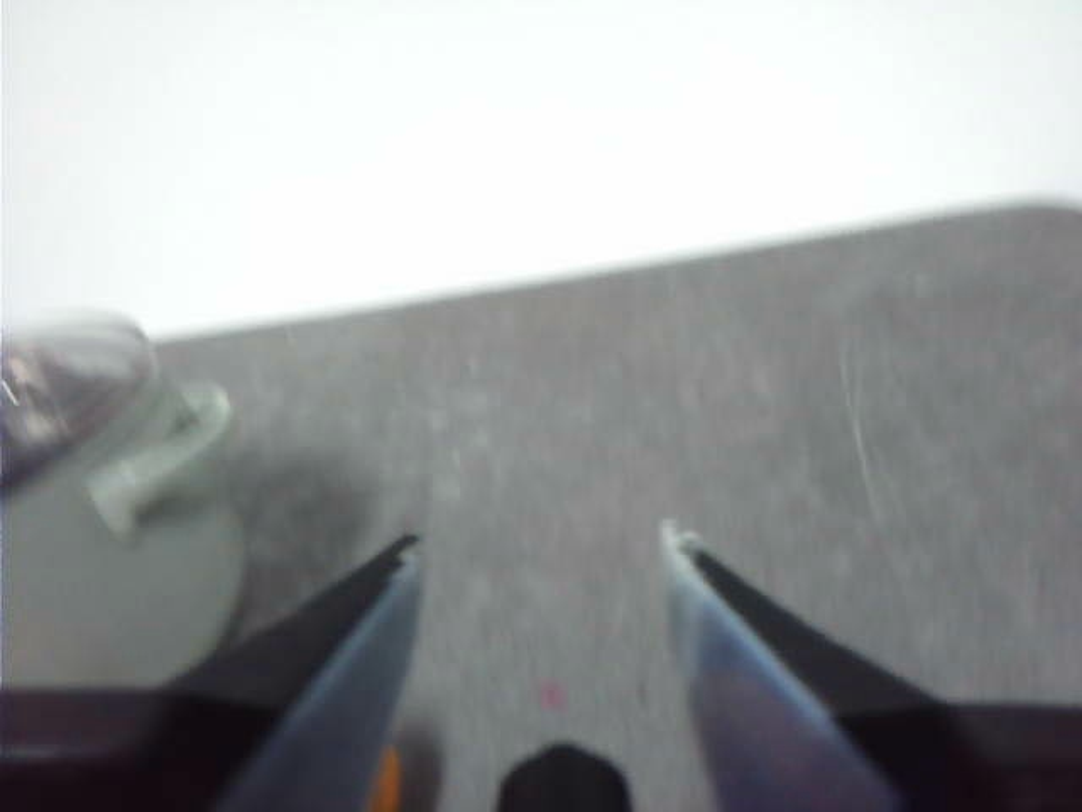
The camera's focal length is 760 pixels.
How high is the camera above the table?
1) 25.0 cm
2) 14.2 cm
1)
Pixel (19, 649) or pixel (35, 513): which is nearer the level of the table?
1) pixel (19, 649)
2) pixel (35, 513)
1)
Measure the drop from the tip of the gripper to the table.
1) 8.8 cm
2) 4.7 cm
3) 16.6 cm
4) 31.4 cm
3)
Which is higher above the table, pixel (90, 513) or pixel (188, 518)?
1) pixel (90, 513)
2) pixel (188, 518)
1)
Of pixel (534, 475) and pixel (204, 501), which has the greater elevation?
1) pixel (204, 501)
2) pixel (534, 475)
1)
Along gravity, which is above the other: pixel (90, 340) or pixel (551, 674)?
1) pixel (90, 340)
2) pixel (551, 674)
1)
